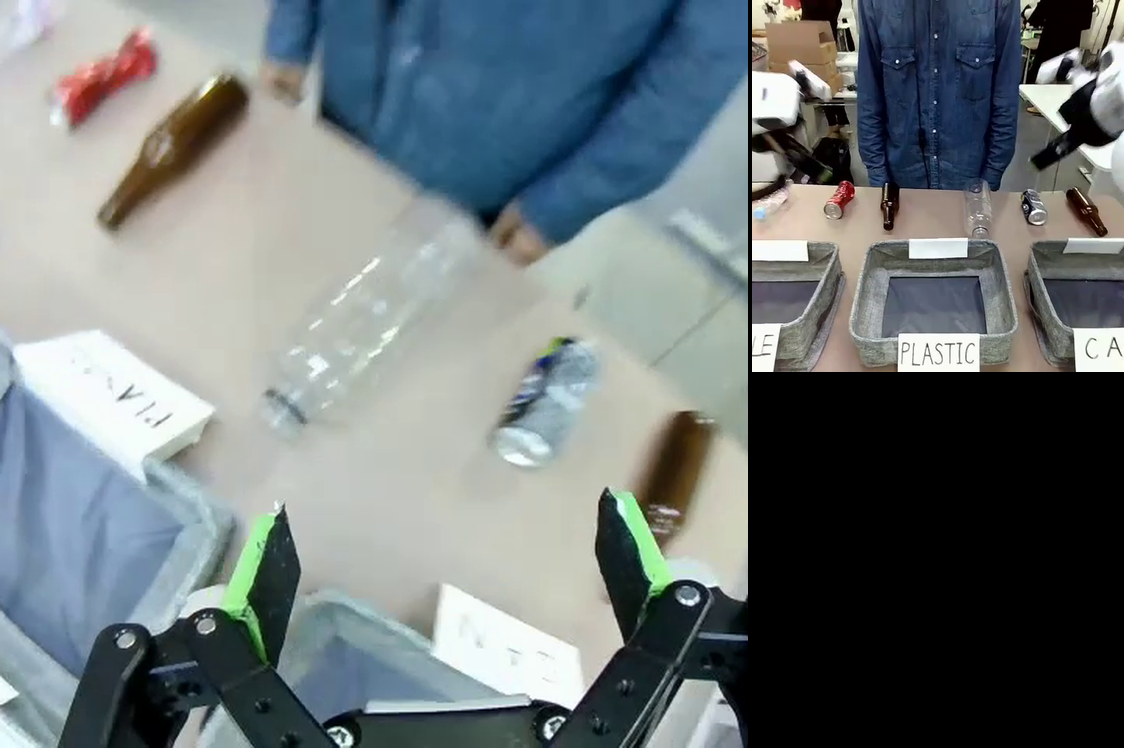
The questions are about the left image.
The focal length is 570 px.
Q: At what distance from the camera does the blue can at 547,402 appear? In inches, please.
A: about 18.1 in
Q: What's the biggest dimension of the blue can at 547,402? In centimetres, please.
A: about 12.3 cm
